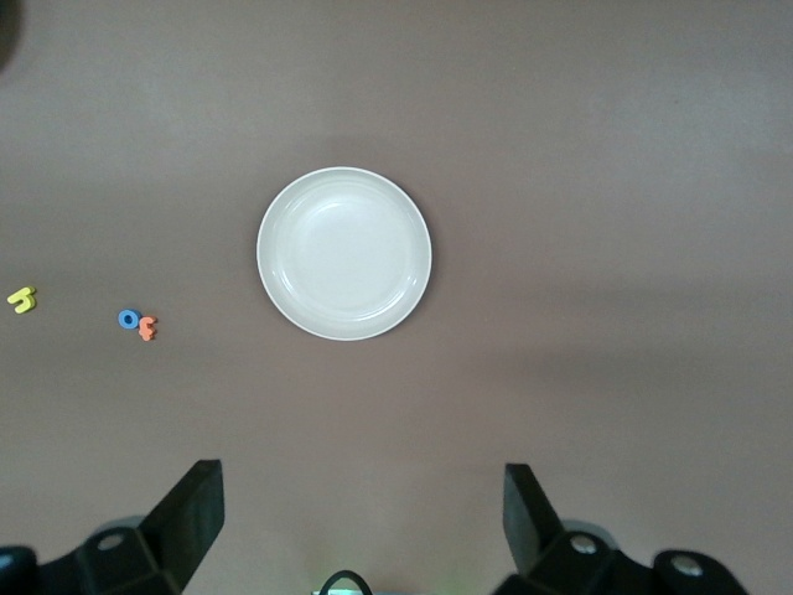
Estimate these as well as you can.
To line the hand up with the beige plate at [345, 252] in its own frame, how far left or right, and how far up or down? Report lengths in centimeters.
4.9 cm to the left, then 6.8 cm up
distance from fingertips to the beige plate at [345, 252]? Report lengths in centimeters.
~41.9 cm
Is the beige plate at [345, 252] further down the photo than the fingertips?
no
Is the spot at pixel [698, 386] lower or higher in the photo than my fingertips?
higher
